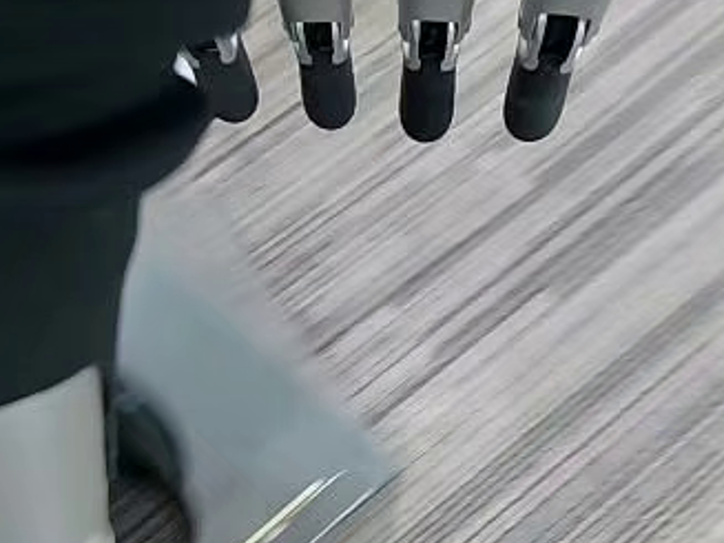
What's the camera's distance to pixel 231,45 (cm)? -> 13.9 centimetres
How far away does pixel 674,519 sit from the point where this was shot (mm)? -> 549 millimetres
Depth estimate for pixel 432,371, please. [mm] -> 649 millimetres
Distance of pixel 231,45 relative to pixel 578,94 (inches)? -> 26.0 inches
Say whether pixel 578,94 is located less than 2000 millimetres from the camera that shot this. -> yes
